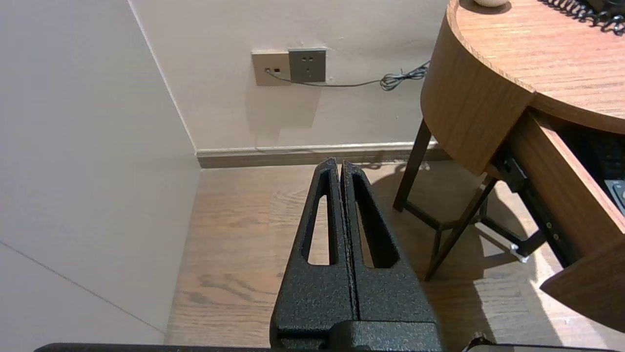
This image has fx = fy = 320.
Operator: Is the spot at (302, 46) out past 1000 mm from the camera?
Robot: no
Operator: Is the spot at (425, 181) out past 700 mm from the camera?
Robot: yes
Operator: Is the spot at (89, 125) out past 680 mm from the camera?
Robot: no
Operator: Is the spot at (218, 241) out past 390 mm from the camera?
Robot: yes
